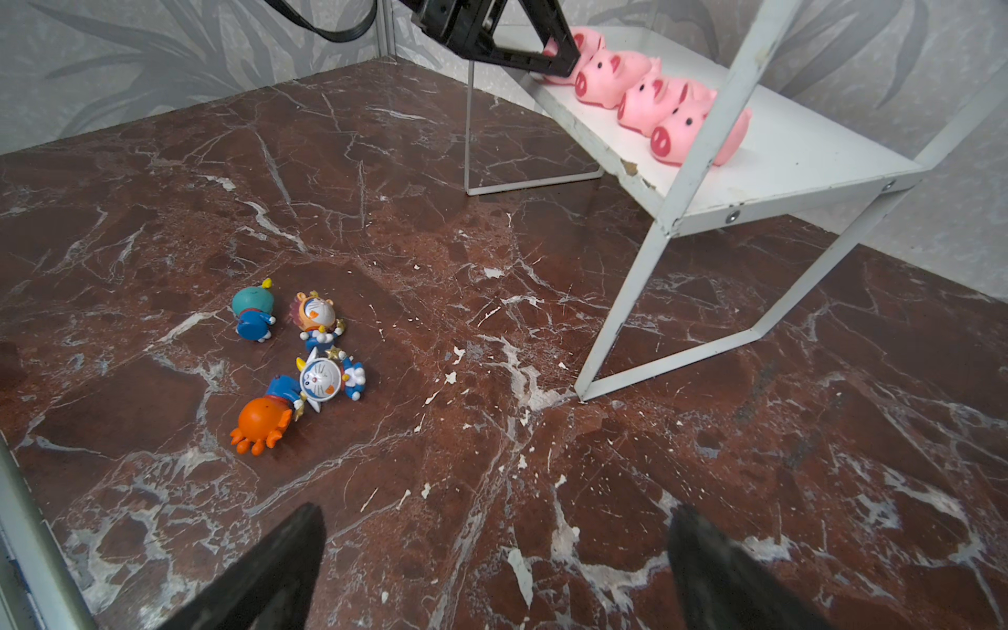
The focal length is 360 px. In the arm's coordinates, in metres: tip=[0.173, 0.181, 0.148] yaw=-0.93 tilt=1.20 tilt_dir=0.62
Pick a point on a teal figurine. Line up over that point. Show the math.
Teal figurine: at (253, 300)
Where the gripper would land: (471, 592)
Offset right in the image ≈ -0.182 m
Offset up in the image ≈ 0.177 m
Image right, in the arm's axes = (cos(yaw), sin(yaw)) = (cos(-0.93), sin(-0.93)) = (0.598, -0.802)
Image up, in the arm's axes = (-sin(yaw), cos(yaw)) = (0.802, 0.598)
Move = offset right × image right + offset up × image up = -0.182 × (0.598, -0.802) + 0.177 × (0.802, 0.598) = (0.033, 0.252) m
Target = tip + move = (0.173, 0.181) + (0.033, 0.252) = (0.206, 0.433) m
Length of the move = √(0.033² + 0.252²) = 0.254 m
Lined up already (within 0.02 m)? 0.254 ≥ 0.02, so no
